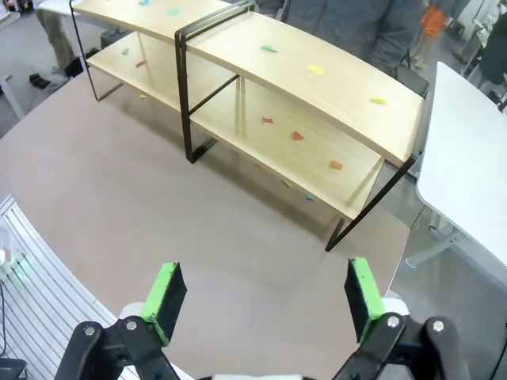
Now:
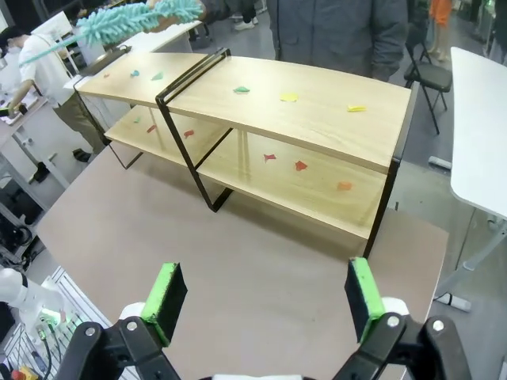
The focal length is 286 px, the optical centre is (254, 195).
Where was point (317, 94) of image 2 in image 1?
[342, 75]
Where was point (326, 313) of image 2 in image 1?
[295, 282]
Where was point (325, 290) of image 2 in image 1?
[296, 261]
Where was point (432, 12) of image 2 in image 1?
[424, 21]
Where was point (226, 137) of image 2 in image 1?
[223, 89]
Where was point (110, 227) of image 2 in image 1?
[74, 162]
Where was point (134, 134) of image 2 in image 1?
[121, 66]
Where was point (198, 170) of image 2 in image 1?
[191, 117]
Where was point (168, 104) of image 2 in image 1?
[187, 43]
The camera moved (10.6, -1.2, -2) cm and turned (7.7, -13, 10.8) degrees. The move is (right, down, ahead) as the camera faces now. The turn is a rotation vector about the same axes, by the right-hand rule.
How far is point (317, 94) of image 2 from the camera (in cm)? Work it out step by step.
Match in image 1: (342, 75)
Lens distortion: too large to triangulate
Depth ≈ 43.9 cm
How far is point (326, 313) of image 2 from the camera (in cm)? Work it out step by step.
Match in image 1: (295, 282)
Lens distortion: too large to triangulate
Depth ≈ 54.8 cm
